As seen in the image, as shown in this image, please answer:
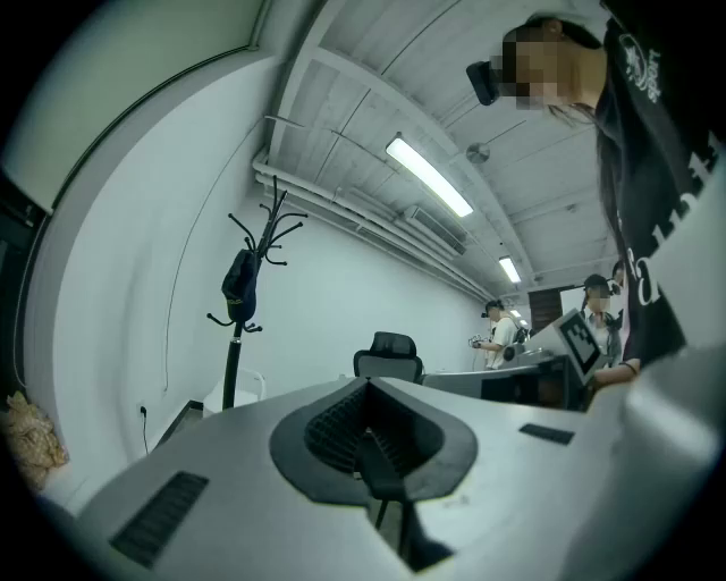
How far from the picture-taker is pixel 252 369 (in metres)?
1.521

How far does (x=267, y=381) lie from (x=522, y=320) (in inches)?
261.51

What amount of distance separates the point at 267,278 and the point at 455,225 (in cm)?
271.1

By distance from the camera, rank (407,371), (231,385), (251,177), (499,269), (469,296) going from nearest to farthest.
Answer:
(231,385) → (407,371) → (251,177) → (499,269) → (469,296)

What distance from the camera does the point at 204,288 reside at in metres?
1.333

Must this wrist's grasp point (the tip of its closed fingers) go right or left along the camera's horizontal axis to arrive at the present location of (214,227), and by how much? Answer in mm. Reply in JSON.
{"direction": "left", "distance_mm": 1327}

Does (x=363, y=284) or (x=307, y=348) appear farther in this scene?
(x=363, y=284)

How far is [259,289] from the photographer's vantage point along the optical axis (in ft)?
5.564

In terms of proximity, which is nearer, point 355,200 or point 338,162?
point 338,162

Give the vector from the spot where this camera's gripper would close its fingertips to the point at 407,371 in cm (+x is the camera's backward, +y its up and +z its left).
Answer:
(-106.1, -53.7, -31.3)

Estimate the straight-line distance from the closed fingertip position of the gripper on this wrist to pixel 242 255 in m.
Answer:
0.709

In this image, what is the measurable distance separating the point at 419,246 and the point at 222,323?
2543mm

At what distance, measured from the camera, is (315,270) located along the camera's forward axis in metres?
2.074

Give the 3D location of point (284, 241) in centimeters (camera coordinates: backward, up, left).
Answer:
(-191.8, 60.9, 96.6)

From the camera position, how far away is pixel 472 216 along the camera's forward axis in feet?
6.881

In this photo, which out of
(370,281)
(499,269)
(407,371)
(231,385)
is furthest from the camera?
(499,269)

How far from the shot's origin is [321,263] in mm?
2126

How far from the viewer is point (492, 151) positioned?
116.7 centimetres

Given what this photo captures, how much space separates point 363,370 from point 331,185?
222.1cm

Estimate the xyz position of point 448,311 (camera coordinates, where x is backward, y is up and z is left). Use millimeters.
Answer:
(-3424, -429, -1802)

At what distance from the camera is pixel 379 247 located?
2605mm

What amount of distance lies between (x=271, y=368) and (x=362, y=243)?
6.664 ft

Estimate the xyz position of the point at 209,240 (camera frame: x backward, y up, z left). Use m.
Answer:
(-1.148, 0.444, 1.334)

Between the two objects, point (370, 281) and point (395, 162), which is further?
point (370, 281)

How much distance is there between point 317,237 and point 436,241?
1.780 m

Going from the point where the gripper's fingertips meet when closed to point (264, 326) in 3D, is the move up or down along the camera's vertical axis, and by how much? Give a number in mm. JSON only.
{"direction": "down", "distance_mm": 320}

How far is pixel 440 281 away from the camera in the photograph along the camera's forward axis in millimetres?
3422
